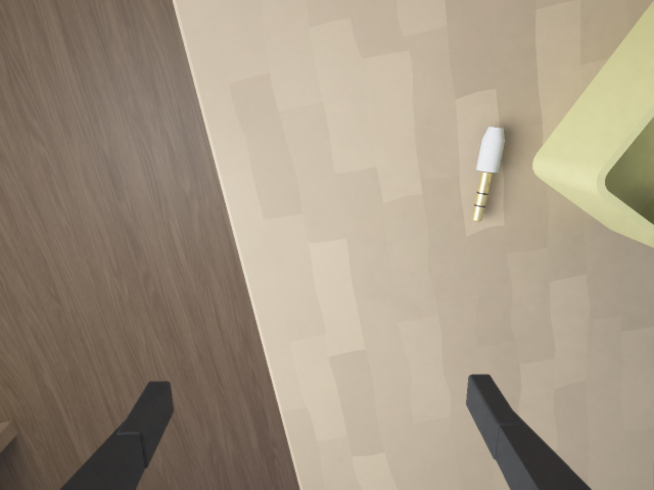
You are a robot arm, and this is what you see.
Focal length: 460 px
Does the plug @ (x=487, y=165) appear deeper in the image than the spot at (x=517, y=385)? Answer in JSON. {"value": false}
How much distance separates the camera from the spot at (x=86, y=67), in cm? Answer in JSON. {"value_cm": 102.6}
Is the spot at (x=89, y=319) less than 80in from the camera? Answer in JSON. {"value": true}
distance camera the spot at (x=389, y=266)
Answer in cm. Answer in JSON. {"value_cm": 28.6}
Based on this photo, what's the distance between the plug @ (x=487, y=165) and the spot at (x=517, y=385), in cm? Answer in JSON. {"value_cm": 15.8}
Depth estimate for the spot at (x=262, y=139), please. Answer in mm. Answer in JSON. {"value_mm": 260}
